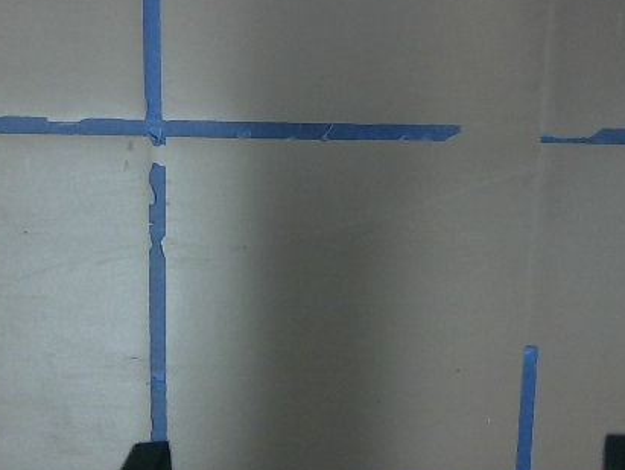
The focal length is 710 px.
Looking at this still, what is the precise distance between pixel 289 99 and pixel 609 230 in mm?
223

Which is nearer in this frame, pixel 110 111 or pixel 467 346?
pixel 110 111

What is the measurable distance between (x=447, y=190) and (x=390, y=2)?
0.12 metres

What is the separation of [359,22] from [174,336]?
0.23m

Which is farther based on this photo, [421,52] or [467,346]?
[467,346]

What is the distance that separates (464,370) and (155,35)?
288 mm

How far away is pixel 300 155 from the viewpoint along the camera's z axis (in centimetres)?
43.4

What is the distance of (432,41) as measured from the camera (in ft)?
1.39

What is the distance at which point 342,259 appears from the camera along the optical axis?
1.472 ft

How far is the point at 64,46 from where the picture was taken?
16.30 inches

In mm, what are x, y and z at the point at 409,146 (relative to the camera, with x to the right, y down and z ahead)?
(61, -55, 437)

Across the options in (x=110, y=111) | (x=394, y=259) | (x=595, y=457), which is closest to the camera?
(x=110, y=111)

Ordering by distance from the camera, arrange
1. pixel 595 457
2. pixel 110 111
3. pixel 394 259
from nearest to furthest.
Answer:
pixel 110 111, pixel 394 259, pixel 595 457

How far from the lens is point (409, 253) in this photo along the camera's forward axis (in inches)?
17.72

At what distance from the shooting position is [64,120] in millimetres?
423

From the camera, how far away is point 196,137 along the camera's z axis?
429 mm

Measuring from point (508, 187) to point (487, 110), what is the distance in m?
0.05

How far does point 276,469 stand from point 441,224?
0.20 m

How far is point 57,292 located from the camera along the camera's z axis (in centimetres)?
44.3

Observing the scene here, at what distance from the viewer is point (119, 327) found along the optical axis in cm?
45.0

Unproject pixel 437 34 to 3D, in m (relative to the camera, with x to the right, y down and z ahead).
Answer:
(0.076, -0.123, 0.424)

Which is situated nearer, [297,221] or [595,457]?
[297,221]

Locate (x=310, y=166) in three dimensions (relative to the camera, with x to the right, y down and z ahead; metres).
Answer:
(-0.001, -0.043, 0.436)
